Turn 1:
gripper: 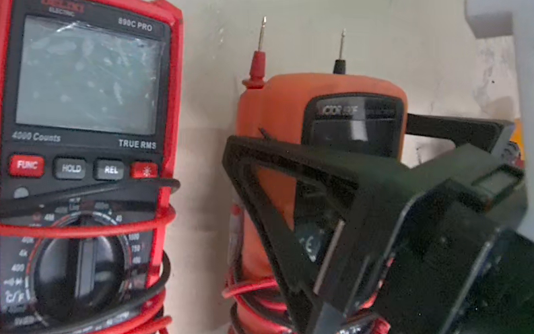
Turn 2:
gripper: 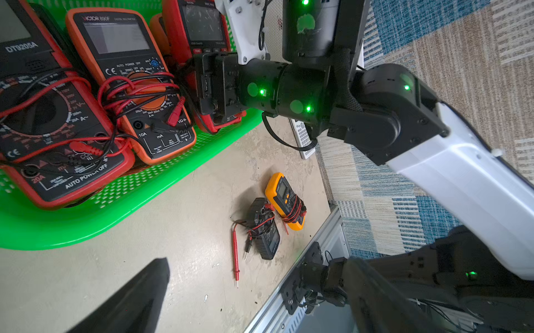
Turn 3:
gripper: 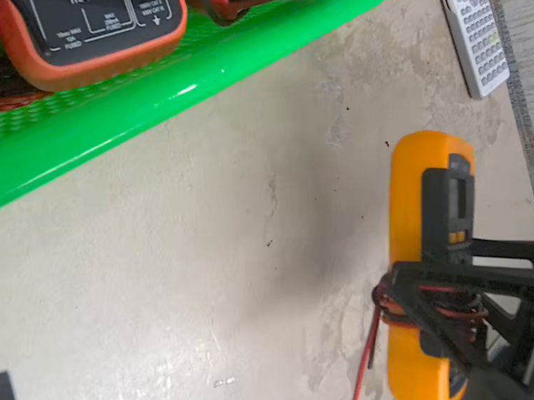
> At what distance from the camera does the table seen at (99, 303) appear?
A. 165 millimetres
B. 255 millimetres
B
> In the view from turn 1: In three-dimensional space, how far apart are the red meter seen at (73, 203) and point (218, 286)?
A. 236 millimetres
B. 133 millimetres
B
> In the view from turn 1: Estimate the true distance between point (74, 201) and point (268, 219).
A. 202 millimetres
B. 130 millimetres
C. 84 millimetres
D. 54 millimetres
C
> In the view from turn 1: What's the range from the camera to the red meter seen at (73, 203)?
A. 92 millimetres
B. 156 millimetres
B
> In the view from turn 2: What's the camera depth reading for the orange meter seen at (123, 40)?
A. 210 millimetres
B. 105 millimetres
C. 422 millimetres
A
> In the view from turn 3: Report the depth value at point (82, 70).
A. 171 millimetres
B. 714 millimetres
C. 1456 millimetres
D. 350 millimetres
A
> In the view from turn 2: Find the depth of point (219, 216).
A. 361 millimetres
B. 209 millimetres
A
